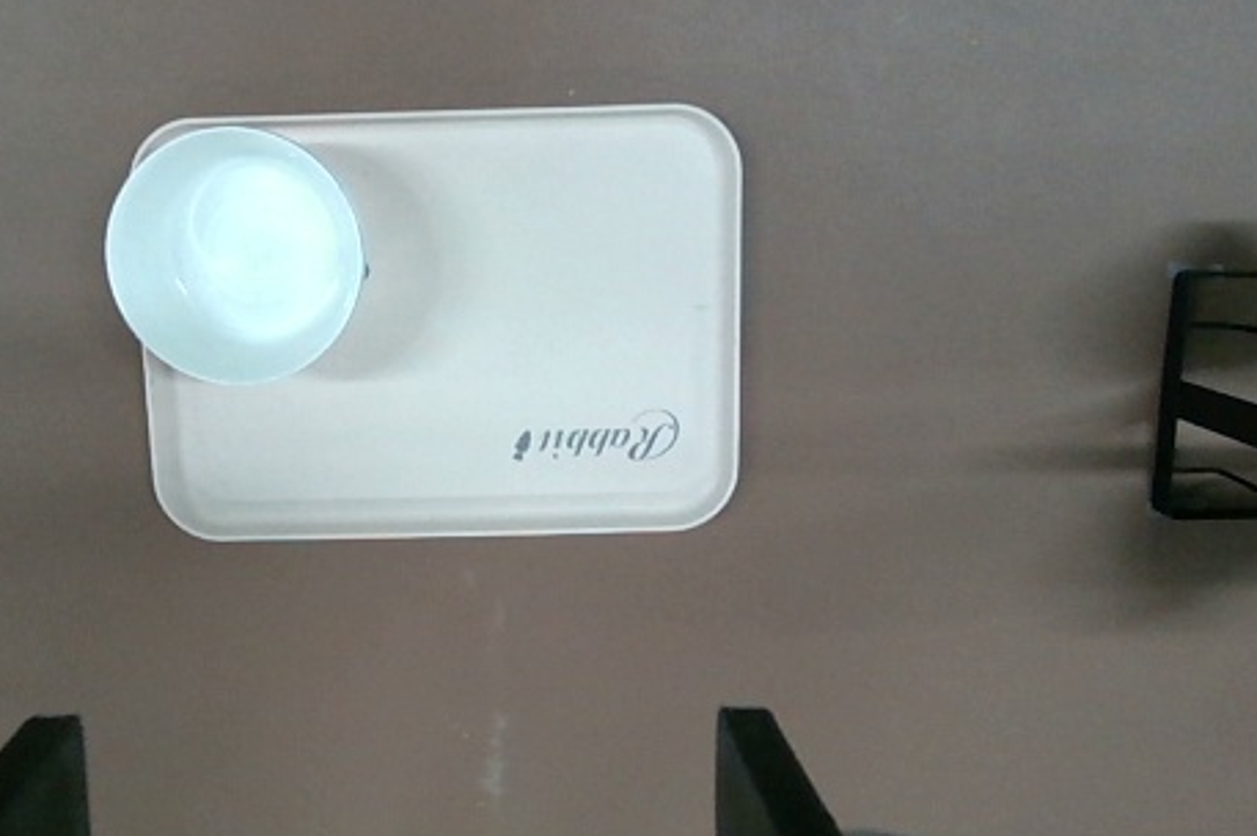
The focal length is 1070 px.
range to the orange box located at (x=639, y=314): Orange box not visible
pixel of the bowl: (x=232, y=248)
tray position in the image: (x=518, y=345)
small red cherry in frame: No
